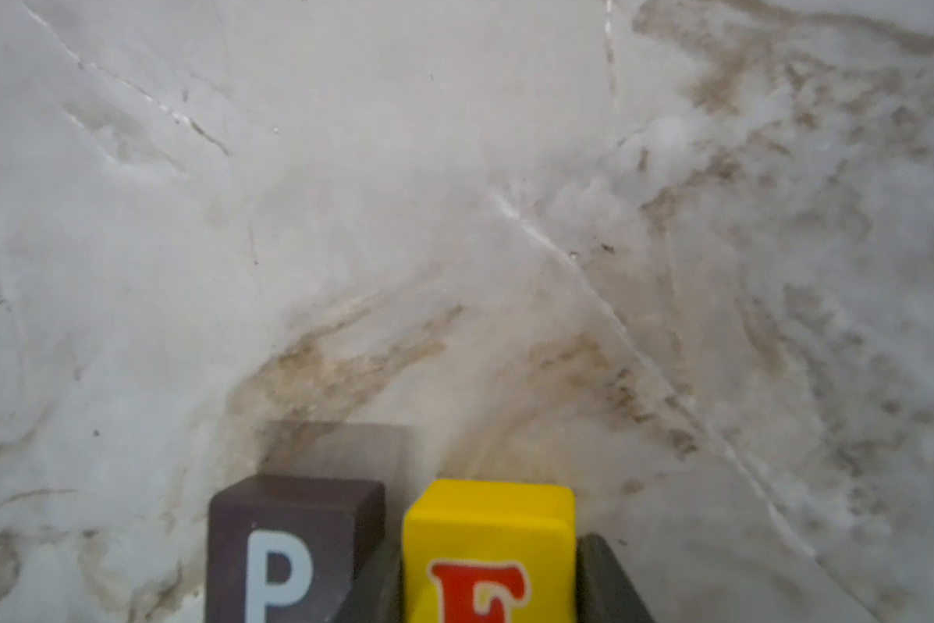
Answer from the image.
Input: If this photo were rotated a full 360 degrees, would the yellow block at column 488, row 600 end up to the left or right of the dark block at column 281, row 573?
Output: right
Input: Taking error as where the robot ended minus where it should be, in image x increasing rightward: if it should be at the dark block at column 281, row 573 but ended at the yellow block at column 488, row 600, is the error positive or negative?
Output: positive
